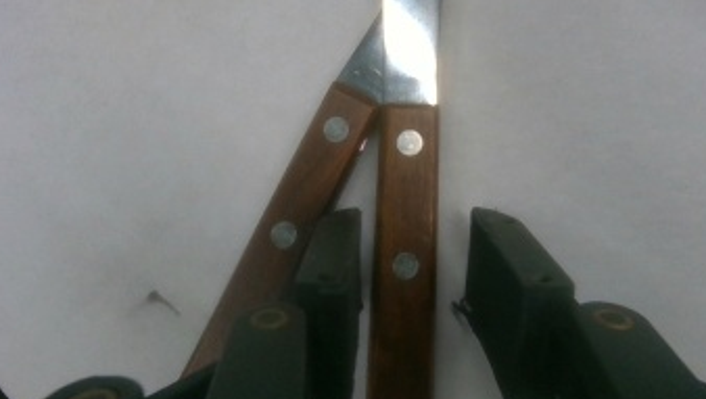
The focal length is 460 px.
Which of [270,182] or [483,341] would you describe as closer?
[483,341]

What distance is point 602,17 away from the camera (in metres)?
0.113

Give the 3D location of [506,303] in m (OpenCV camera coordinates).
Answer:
(0.026, 0.017, 0.074)

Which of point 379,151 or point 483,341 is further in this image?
point 379,151

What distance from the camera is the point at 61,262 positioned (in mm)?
121

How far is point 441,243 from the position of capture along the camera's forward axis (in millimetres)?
114

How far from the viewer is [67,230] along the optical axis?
0.398ft

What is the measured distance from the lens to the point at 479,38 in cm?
11.5

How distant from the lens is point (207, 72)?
0.120 m

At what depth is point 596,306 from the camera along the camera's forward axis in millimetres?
68

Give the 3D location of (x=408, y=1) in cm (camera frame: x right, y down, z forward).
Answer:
(1.3, -4.7, 10.9)

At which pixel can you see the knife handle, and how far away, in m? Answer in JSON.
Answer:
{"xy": [408, 276], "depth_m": 0.103}

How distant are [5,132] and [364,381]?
0.113 metres

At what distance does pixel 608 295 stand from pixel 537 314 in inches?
2.17

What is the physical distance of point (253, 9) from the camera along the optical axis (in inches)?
4.74

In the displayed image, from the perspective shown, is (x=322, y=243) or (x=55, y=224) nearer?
(x=322, y=243)

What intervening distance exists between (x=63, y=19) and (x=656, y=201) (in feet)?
0.525

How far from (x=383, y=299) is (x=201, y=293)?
4.8cm
